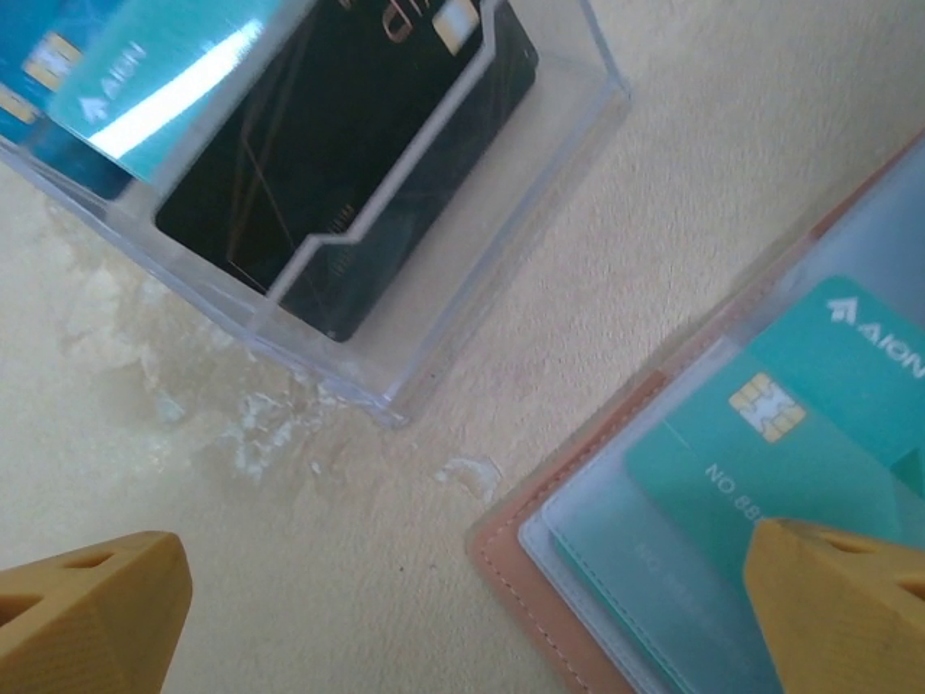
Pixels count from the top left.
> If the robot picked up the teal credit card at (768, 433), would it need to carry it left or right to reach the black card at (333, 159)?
left
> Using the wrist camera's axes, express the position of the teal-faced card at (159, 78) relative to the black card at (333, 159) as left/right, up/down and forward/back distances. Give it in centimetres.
3.6 to the left; 1.6 up; 0.3 back
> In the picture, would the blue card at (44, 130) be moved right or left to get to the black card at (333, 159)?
right
